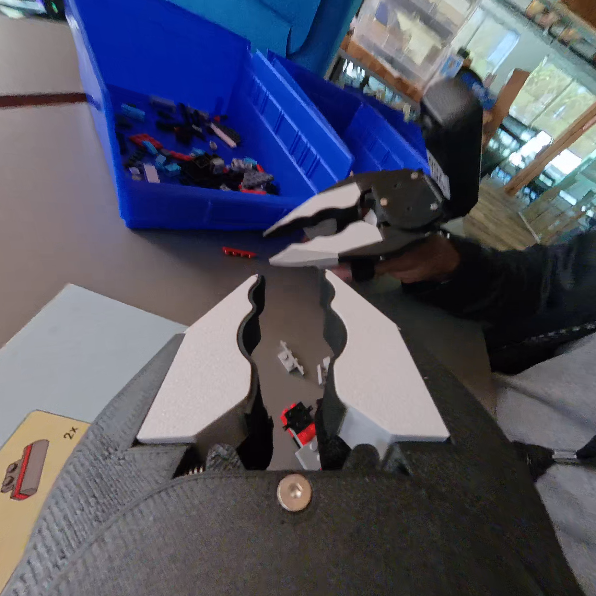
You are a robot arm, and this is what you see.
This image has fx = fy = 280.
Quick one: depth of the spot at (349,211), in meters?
0.266 m
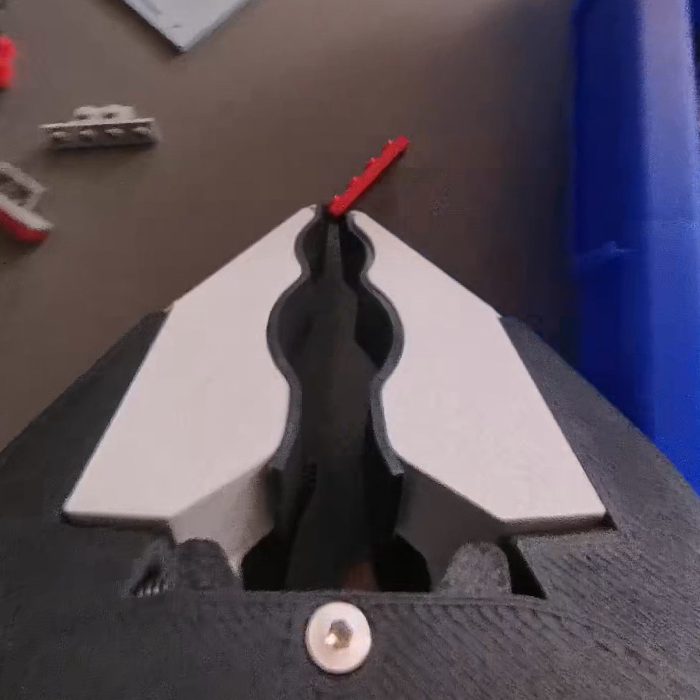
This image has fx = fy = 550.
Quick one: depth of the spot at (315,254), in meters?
0.125 m
